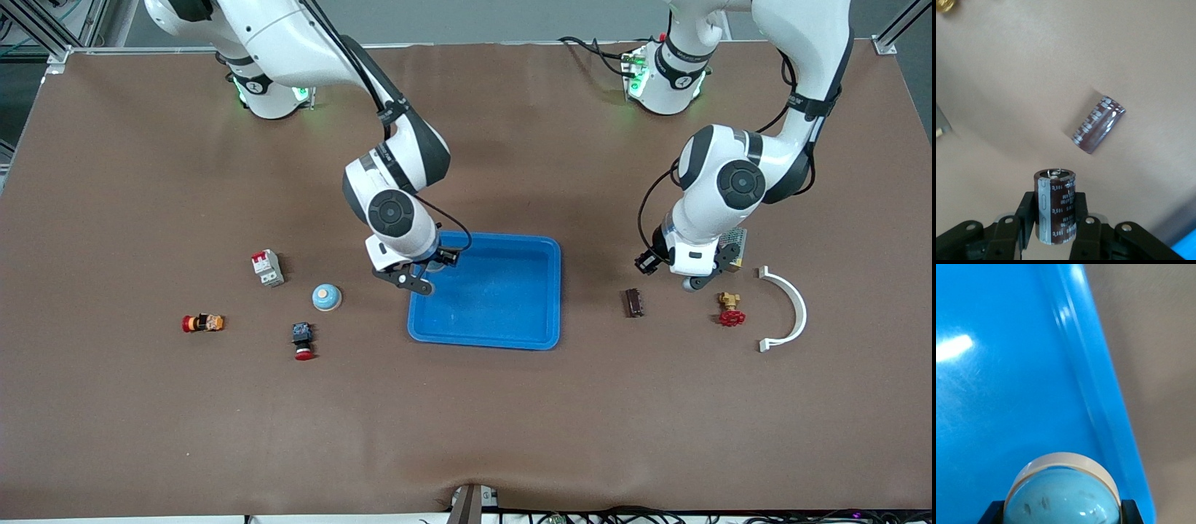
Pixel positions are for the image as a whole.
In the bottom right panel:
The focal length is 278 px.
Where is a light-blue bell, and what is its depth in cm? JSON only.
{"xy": [1063, 523], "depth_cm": 12.0}
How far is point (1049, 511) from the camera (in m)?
0.121
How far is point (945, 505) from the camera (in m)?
0.231
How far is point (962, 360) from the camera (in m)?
0.193
